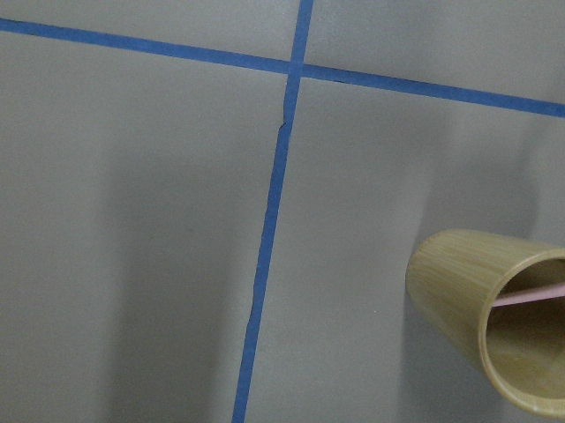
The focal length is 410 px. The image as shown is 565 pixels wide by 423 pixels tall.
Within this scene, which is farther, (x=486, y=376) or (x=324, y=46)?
(x=324, y=46)

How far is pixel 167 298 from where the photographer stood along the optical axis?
33.0 centimetres

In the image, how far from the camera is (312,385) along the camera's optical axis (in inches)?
13.02

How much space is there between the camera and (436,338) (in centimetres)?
32.7

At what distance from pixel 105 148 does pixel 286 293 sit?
0.185m

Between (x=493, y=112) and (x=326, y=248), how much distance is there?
0.168m

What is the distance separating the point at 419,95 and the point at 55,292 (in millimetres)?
331

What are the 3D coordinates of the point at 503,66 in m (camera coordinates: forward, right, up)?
(0.316, 0.171, 0.112)

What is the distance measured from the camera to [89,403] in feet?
1.099

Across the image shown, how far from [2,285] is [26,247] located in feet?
0.124

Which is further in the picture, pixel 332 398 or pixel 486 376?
pixel 332 398

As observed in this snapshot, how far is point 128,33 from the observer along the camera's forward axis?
0.321m

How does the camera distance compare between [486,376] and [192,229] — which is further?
[192,229]

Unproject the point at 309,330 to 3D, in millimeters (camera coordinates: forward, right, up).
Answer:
(329, 21, -97)

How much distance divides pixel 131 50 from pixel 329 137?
171 millimetres

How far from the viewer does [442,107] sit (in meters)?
0.318

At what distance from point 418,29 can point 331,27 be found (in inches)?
2.66

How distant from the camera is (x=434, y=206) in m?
0.322

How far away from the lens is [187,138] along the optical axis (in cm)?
32.3

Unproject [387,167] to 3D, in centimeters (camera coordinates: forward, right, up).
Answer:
(32.1, 8.2, 3.3)

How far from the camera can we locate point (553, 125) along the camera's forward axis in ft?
1.041
